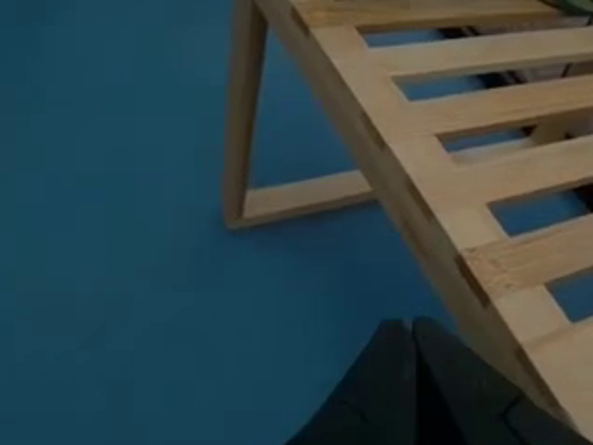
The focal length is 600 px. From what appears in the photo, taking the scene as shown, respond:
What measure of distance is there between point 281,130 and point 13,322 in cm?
20.3

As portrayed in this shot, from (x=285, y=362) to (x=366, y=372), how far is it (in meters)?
0.230

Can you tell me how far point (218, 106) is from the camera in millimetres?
417

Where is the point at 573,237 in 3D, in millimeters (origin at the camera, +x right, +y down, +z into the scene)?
(73, 4, 151)

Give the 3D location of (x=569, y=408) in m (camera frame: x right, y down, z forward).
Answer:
(0.058, 0.040, 0.121)

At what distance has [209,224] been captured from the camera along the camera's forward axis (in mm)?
353

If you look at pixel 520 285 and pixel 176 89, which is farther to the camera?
pixel 176 89

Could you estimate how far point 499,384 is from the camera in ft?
0.244

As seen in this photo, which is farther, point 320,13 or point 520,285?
point 320,13

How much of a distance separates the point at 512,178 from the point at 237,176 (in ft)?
0.595

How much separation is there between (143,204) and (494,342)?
0.260m

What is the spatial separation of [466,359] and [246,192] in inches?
11.20

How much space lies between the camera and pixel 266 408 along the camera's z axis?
0.288 m

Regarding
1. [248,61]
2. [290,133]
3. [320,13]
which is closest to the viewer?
[320,13]

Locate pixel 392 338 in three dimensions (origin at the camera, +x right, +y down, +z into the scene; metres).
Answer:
(0.015, 0.019, 0.093)

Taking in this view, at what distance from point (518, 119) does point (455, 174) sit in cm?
3.7

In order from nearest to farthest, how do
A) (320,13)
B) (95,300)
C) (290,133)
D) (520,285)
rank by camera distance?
(520,285) → (320,13) → (95,300) → (290,133)

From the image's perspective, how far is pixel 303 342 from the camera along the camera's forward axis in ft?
1.027

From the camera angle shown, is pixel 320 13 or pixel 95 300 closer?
pixel 320 13

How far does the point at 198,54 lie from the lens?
44.9 cm

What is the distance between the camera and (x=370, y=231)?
368 millimetres

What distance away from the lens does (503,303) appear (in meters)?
0.135

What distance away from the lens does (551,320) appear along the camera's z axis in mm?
134
